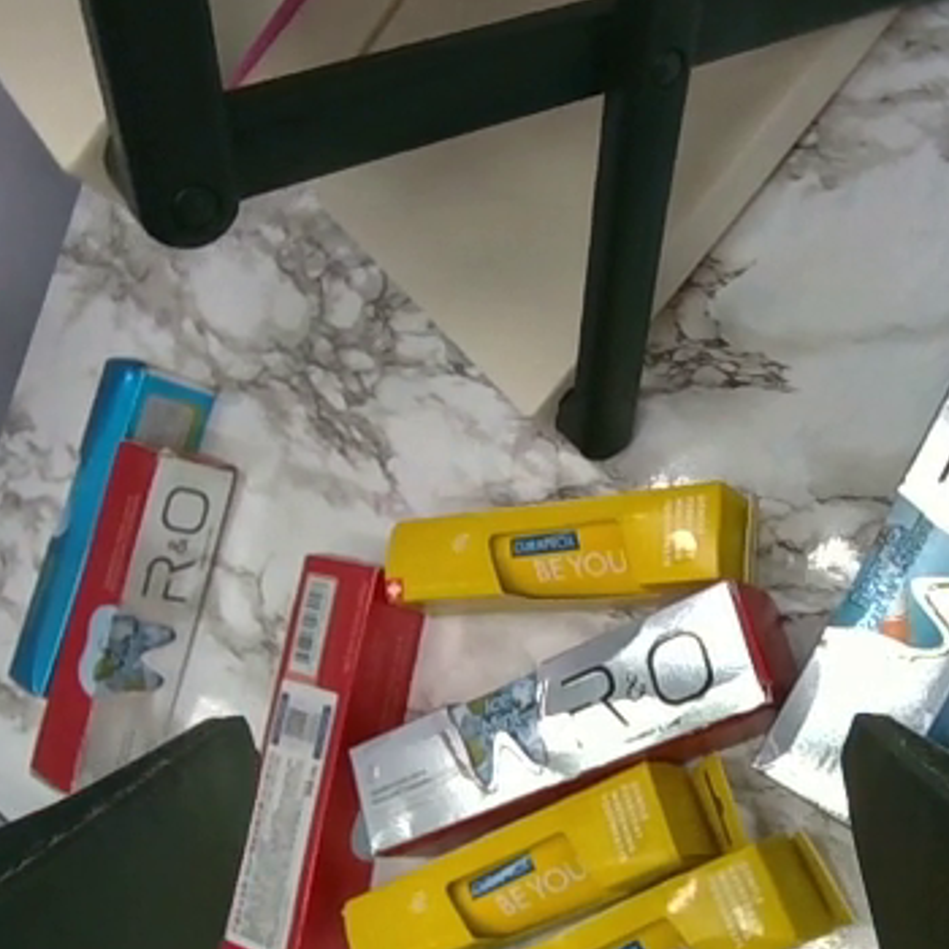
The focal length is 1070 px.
Need the left-right offset of the red box at x=342, y=690 wrt the fingertips. In mm, please.
Answer: 98 millimetres to the left.
How far to the side of the end effector does the yellow toothpaste box at x=630, y=546 lie (mm)?
Answer: 24 millimetres to the right.
What's the approach distance from the fingertips to the red box at x=342, y=690 (mm)?
Answer: 187 millimetres.
How far should I advance the hand so its fingertips are level with the yellow toothpaste box at x=630, y=546 (mm)?
Answer: 191 millimetres.
